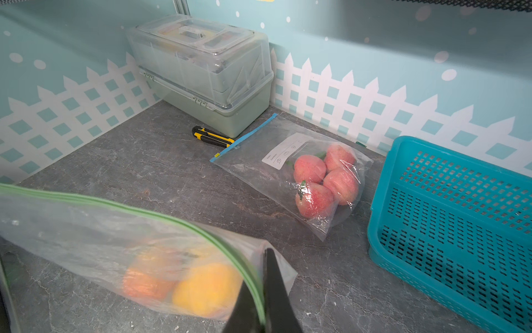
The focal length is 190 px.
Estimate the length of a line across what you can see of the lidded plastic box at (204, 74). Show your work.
Real size ≈ 44.2 cm
Opposite edges: (134, 56), (270, 91)
Size in the image = sqrt((270 - 134)^2 + (91 - 56)^2) = 140 px
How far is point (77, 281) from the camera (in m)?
0.344
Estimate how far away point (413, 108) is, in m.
0.440
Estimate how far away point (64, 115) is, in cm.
55.8
